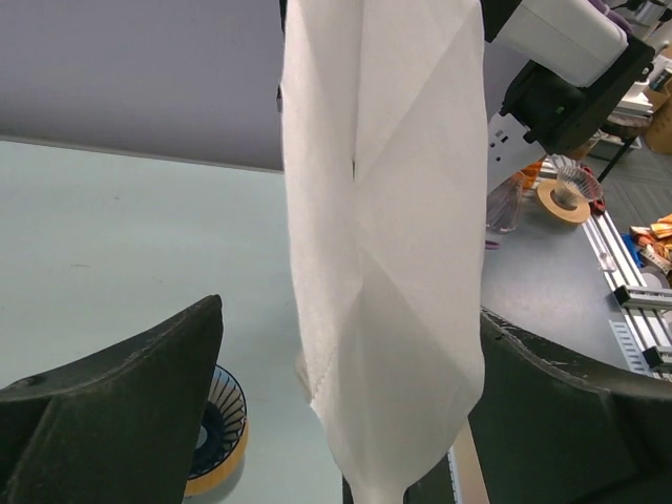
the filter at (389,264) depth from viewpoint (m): 0.08
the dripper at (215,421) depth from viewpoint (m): 0.38
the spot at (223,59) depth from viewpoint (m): 0.68
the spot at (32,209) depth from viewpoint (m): 0.64
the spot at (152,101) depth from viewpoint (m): 0.73
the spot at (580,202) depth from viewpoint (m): 0.86
